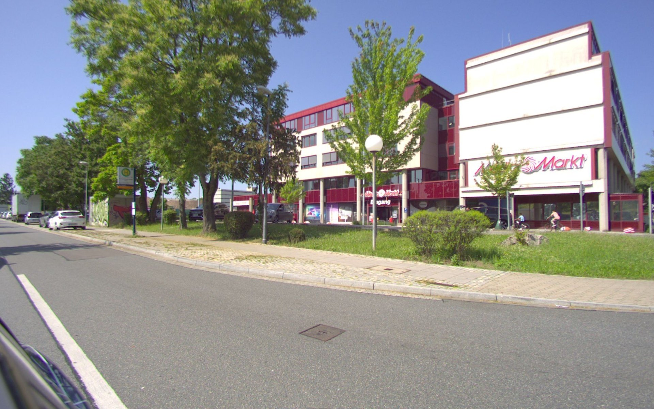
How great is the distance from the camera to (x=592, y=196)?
31384mm

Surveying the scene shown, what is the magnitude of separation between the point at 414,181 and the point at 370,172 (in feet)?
110

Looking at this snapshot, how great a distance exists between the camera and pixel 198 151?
15.6 meters

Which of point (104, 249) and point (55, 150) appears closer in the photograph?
point (104, 249)

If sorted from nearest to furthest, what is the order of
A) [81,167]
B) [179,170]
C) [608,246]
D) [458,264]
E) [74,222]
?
1. [458,264]
2. [608,246]
3. [179,170]
4. [74,222]
5. [81,167]

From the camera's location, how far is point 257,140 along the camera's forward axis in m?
14.4

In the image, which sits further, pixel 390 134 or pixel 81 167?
pixel 81 167

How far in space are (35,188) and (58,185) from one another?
4334mm

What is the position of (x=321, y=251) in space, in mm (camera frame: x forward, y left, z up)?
(11529, 28, -1591)

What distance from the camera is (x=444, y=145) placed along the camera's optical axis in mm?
44963

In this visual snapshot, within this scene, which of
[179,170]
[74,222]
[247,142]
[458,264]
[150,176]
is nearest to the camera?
[458,264]

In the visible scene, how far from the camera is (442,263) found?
28.1 ft

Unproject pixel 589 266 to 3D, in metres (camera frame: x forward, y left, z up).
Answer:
(7.71, -6.07, -1.40)

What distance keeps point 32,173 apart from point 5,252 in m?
37.2

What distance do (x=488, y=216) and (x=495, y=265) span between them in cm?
116

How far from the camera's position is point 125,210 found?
3069cm

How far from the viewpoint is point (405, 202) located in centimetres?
4372

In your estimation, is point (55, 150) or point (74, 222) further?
point (55, 150)

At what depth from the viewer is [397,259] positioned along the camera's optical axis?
942 centimetres

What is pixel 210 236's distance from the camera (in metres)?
17.1

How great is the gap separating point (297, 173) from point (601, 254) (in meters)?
10.1

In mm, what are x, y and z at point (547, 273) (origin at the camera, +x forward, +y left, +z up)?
(7354, -4887, -1466)

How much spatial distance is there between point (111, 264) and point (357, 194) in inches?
1631
